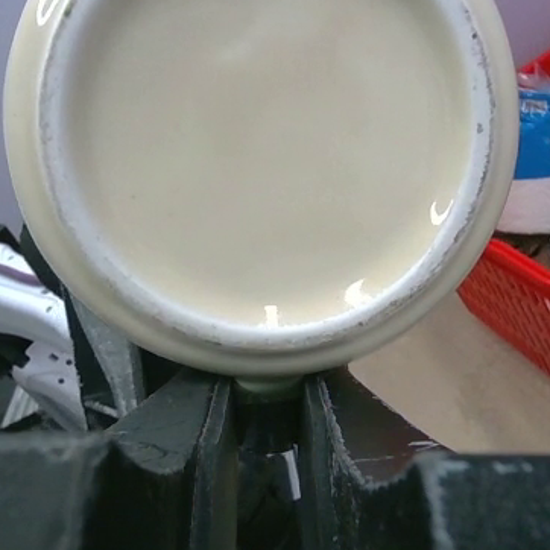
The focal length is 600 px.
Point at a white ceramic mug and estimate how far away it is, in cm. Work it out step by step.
Pixel: (262, 93)
Edge pixels: (6, 132), (517, 132)
Span in pixels = 517 − 6 = 511 px
True span ≈ 7.9 cm
Distance = focal length × true span / span in pixels = 600 × 7.9 / 511 = 9.3 cm
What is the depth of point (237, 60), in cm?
9.0
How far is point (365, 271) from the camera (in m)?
0.098
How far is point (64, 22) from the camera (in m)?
0.083
